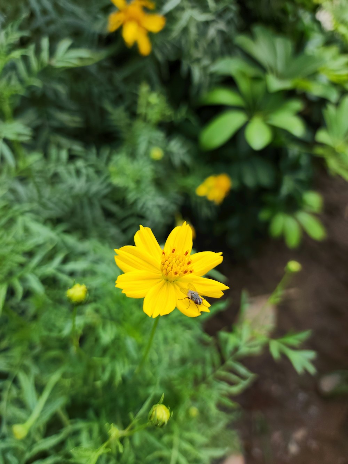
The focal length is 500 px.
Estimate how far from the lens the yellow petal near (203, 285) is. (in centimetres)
approximately 20.9 centimetres
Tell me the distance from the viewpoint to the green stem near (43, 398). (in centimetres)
approximately 25.6 centimetres
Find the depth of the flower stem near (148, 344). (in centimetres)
approximately 21.0 centimetres
